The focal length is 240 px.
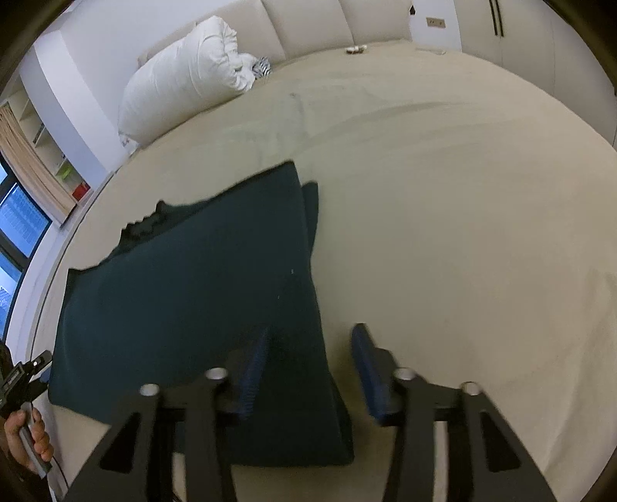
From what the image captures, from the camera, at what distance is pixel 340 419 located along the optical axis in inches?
4.21

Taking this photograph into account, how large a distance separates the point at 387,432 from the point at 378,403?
0.200 feet

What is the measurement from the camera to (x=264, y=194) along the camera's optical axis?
0.208 meters

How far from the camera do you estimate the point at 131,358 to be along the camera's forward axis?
6.44 inches

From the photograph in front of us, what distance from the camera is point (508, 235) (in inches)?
5.23

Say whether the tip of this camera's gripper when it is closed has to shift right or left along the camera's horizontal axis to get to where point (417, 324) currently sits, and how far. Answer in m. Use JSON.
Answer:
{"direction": "right", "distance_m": 0.061}

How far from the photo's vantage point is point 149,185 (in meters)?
0.441

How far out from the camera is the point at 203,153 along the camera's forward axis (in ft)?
1.349

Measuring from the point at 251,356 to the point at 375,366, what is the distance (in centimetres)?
4.8

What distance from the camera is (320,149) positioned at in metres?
0.266

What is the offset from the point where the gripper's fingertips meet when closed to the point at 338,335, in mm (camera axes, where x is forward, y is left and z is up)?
(11, -15, -5)

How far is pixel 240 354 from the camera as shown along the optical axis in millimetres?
87

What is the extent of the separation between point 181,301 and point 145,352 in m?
0.063

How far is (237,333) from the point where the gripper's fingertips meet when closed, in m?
0.052

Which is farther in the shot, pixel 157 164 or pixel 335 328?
pixel 157 164

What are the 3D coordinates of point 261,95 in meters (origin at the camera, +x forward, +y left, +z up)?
(0.583, 0.156, 0.528)

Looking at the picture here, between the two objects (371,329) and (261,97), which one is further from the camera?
(261,97)

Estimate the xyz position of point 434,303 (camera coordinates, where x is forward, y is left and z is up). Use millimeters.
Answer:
(130, -75, -22)

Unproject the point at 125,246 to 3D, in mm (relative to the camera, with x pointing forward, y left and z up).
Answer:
(281, 286, 32)

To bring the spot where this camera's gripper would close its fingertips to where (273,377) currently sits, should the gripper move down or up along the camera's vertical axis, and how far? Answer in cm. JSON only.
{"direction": "down", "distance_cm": 2.6}

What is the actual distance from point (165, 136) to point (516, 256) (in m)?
1.149

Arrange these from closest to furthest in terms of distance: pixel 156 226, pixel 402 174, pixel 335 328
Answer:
pixel 335 328
pixel 402 174
pixel 156 226

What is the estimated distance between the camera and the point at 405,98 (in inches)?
11.79

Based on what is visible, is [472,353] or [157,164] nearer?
[472,353]

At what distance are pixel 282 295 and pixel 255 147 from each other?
28.9 cm

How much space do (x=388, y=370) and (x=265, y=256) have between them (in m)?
0.118

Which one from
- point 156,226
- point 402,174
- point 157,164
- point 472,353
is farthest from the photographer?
point 157,164
